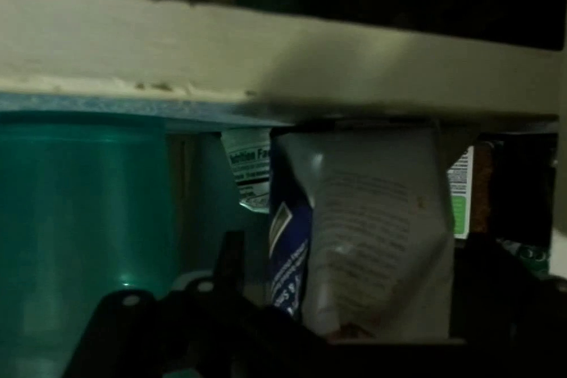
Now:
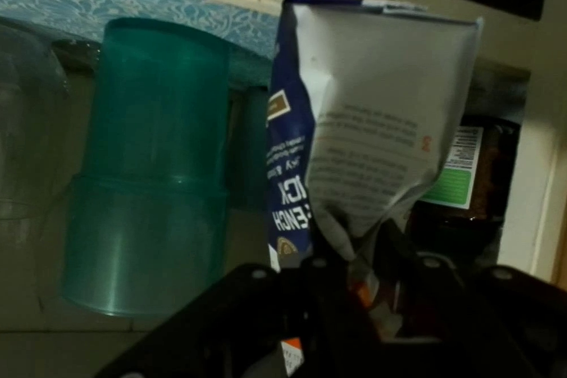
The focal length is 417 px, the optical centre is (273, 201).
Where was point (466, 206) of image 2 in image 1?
[465, 235]
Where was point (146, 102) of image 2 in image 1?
[59, 214]
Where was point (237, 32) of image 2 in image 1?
[169, 112]
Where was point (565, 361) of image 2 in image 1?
on the gripper
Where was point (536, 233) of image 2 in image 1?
out of view
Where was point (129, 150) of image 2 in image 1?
[44, 285]
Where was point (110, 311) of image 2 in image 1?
out of view
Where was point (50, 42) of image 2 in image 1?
out of view
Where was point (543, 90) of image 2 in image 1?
out of view
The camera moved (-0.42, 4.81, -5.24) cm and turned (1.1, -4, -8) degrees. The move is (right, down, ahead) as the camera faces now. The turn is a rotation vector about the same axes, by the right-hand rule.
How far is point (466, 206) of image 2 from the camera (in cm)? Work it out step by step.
Match in image 1: (465, 235)
Lens distortion: small
Corrected for the turn = (465, 235) rotated by (-1.1, 4, 8) degrees = (494, 274)
Shift in y = 274 − 206 = 68 px
Pixels from centre = 274 − 201 = 73 px
Depth = (focal length × move down − pixels from centre × move ahead) ÷ shift = (417 × 4.81 − 73 × (-5.24)) ÷ 68 = (2005.77 − (-382.52)) ÷ 68 = 2388.29 ÷ 68 = 35.1 cm
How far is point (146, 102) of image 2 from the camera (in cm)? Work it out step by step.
Match in image 1: (59, 214)
Lens distortion: small
Corrected for the turn = (59, 214) rotated by (-1.1, 4, 8) degrees = (94, 194)
Shift in y = 194 − 102 = 92 px
Pixels from centre = 194 − 201 = -7 px
Depth = (focal length × move down − pixels from centre × move ahead) ÷ shift = (417 × 4.81 − (-7) × (-5.24)) ÷ 92 = (2005.77 − 36.68) ÷ 92 = 1969.09 ÷ 92 = 21.4 cm
